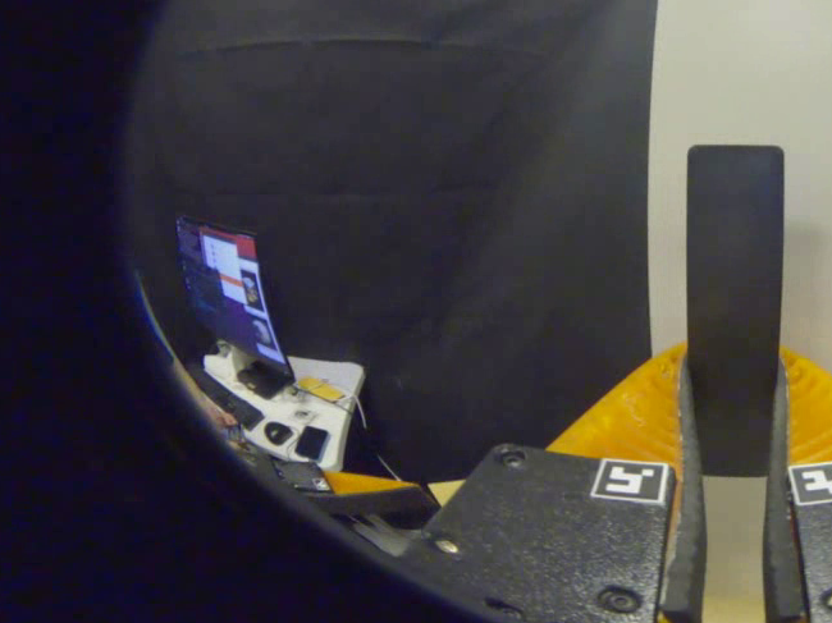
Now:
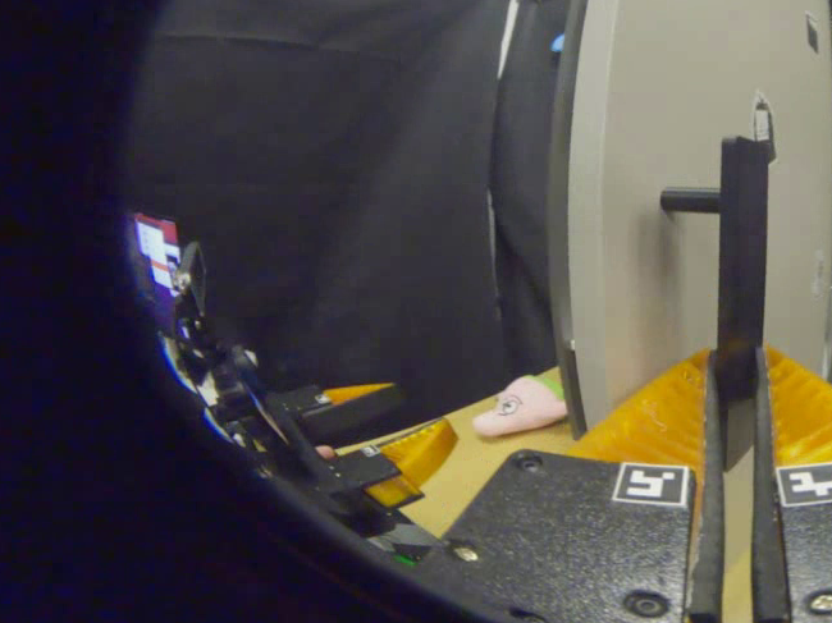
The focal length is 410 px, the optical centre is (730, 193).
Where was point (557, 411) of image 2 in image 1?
hidden
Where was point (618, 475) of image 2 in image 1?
on the gripper
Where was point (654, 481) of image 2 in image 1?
on the gripper
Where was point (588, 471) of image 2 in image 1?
on the gripper
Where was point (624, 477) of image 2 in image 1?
on the gripper
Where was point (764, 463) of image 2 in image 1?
on the gripper
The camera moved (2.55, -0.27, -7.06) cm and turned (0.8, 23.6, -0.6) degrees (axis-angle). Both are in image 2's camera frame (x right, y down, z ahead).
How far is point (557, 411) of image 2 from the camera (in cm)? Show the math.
Match in image 1: hidden, so can't triangulate
Depth by eye ≈ 63.8 cm
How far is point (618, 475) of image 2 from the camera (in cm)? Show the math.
Match in image 1: it moves with the camera, so can't triangulate
Depth by eye ≈ 6.2 cm
